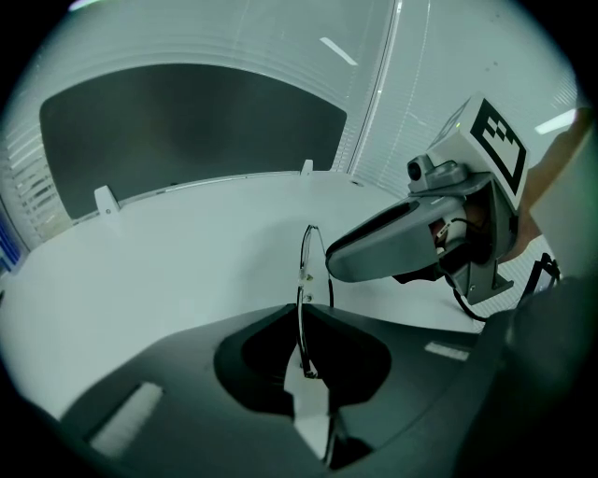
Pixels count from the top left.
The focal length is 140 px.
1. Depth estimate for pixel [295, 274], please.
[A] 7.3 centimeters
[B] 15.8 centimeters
[B]
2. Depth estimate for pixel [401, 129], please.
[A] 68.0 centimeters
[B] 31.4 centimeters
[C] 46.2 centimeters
[C]
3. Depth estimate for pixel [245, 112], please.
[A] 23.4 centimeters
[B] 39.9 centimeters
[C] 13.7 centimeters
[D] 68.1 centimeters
[A]
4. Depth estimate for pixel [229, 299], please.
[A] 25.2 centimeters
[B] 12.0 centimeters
[B]
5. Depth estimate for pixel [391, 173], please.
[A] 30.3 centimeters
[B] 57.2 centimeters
[B]
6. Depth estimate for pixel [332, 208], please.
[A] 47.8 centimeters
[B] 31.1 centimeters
[B]
